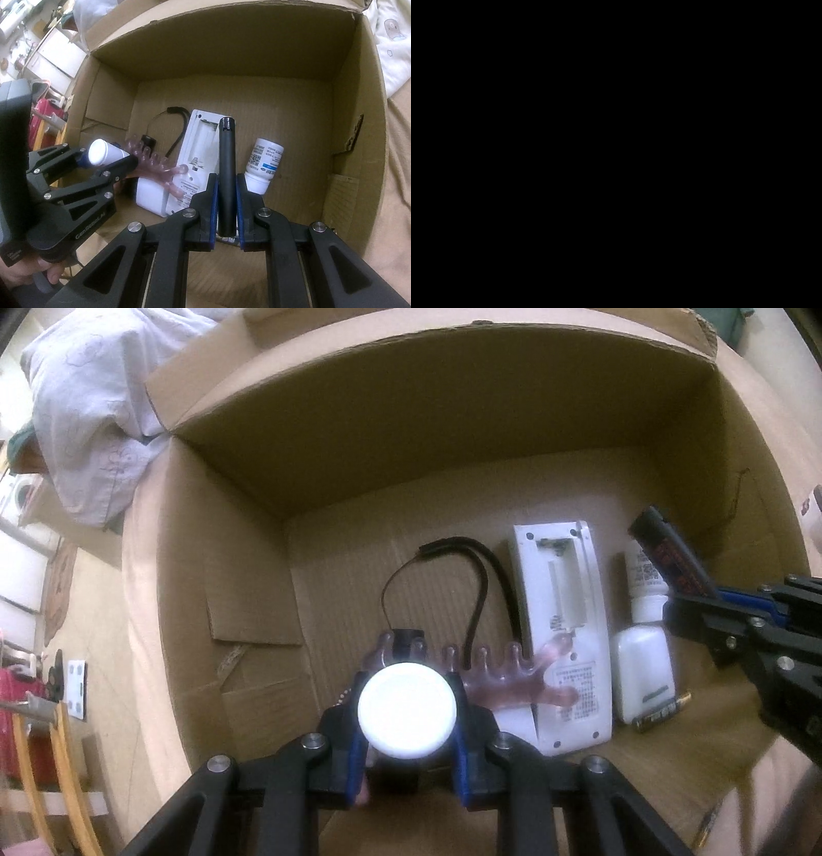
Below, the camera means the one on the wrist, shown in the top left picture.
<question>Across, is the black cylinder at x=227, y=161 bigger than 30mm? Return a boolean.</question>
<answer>False</answer>
